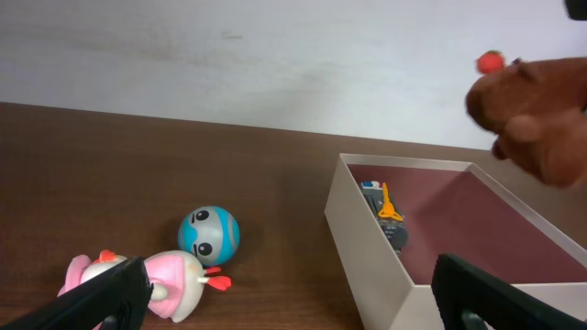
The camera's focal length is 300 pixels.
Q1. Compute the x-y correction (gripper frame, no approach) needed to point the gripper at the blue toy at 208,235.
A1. left 8 centimetres, down 10 centimetres

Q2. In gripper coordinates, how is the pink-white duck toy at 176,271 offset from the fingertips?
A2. left 9 centimetres, down 11 centimetres, forward 10 centimetres

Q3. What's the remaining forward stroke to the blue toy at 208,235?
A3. roughly 14 centimetres

